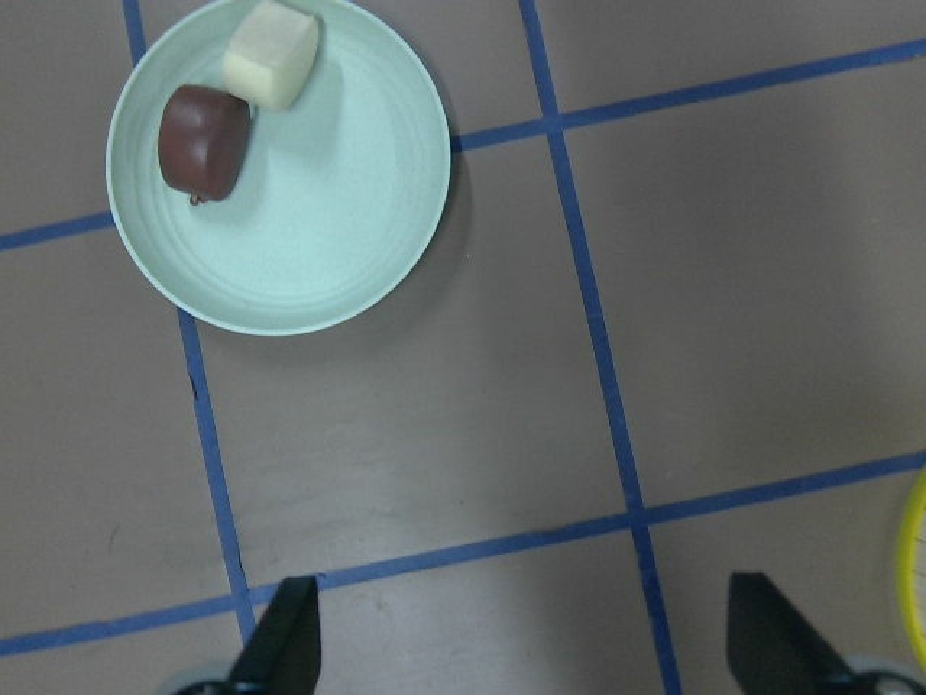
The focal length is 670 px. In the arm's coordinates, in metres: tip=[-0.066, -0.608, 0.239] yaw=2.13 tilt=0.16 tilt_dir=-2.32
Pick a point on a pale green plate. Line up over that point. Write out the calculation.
Pale green plate: pixel (329, 216)
Spot straight below the gripper: (505, 463)
Offset right in the picture ≈ -0.103 m
Offset up in the picture ≈ 0.150 m
Picture right, in the arm's axes = (cos(yaw), sin(yaw)) = (cos(2.13), sin(2.13)) = (-0.531, 0.848)
Picture up, in the arm's axes = (-sin(yaw), cos(yaw)) = (-0.848, -0.531)
Move = offset right × picture right + offset up × picture up = -0.103 × (-0.531, 0.848) + 0.150 × (-0.848, -0.531) = (-0.073, -0.167) m
Target = tip + move = (-0.066, -0.608) + (-0.073, -0.167) = (-0.139, -0.775) m
Length of the move = √((-0.073)² + (-0.167)²) = 0.182 m
Lined up before the move (within 0.02 m)? 0.182 ≥ 0.02, so no
